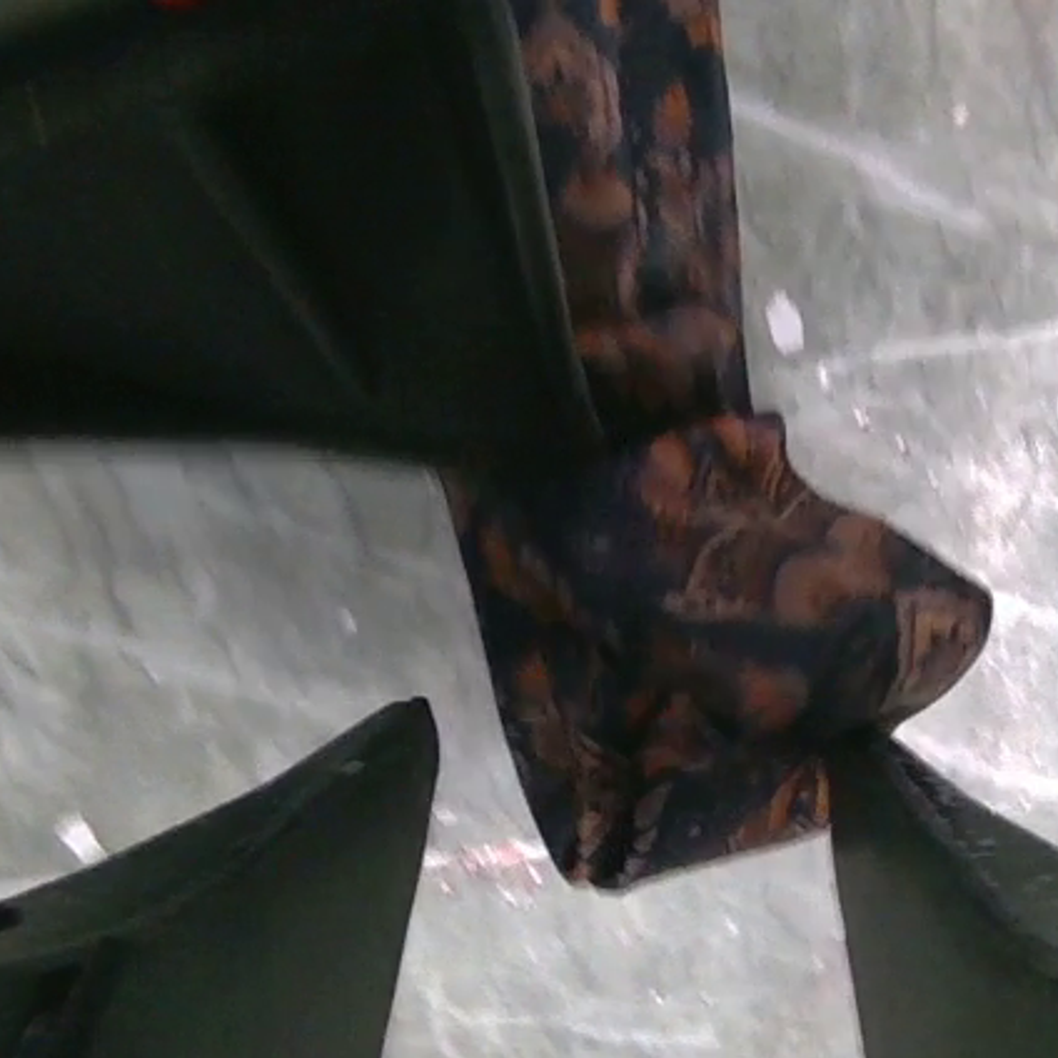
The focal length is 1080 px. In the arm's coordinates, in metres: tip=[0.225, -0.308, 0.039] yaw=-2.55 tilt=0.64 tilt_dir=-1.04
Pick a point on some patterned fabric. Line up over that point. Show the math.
Patterned fabric: pixel (724, 625)
Where the gripper would land: (629, 731)
Offset right in the picture ≈ 0.011 m
Offset up in the picture ≈ 0.023 m
Picture right, in the arm's axes = (cos(yaw), sin(yaw)) = (cos(-2.55), sin(-2.55)) = (-0.830, -0.558)
Picture up, in the arm's axes = (-sin(yaw), cos(yaw)) = (0.558, -0.830)
Move = offset right × picture right + offset up × picture up = 0.011 × (-0.830, -0.558) + 0.023 × (0.558, -0.830) = (0.004, -0.025) m
Target = tip + move = (0.225, -0.308) + (0.004, -0.025) = (0.229, -0.333) m
Length of the move = √(0.004² + (-0.025)²) = 0.025 m
Lined up before the move (within 0.02 m)? 0.025 ≥ 0.02, so no
